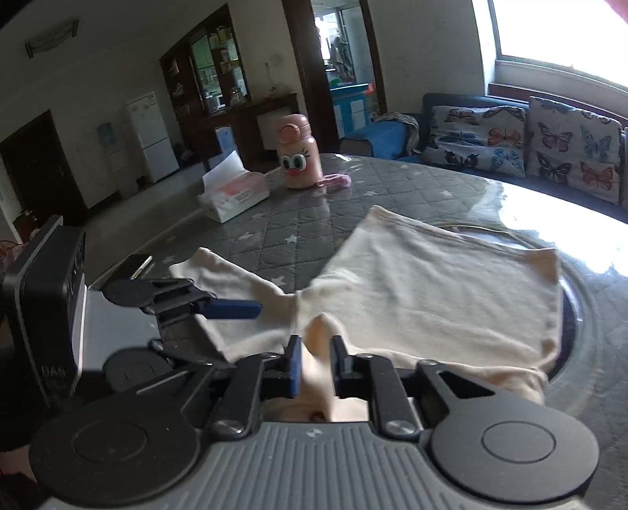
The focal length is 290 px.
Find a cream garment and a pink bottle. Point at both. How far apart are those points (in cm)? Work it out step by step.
Cream garment: at (408, 291), depth ≈ 31.2 cm
Pink bottle: at (297, 149), depth ≈ 54.6 cm
Offset across the image ≈ 29.8 cm
Depth offset = 54.6 − 31.2 = 23.4 cm
Distance = √(offset across the image² + depth offset²) = √(29.8² + 23.4²) = 37.9 cm
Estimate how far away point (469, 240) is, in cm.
35.9
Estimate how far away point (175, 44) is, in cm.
305.8
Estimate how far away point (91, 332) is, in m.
0.138
